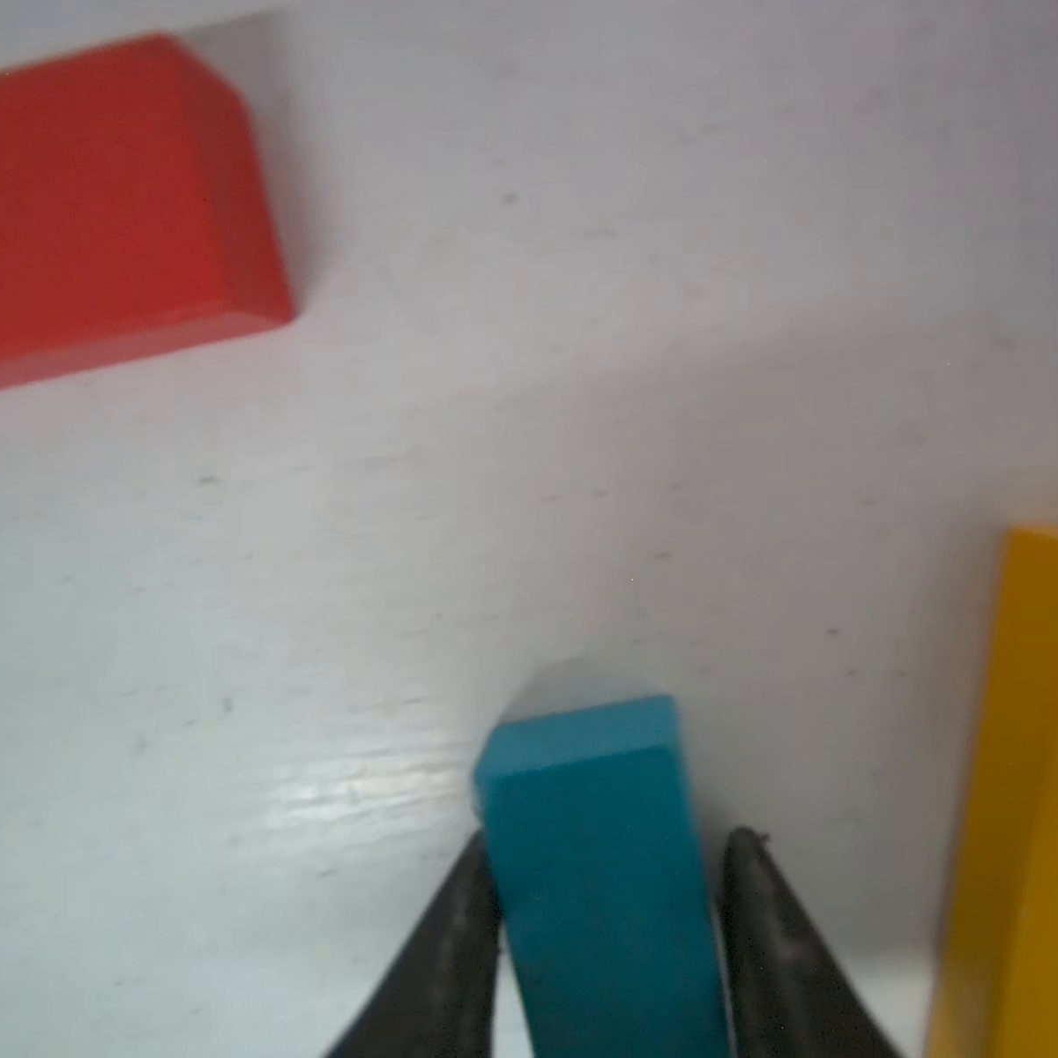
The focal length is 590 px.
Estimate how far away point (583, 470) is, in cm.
8.5
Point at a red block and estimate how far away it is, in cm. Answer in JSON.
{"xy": [18, 226], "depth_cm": 7.2}
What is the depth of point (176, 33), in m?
0.08
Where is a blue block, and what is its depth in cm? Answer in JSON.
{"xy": [594, 857], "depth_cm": 7.7}
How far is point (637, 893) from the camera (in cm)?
7.7
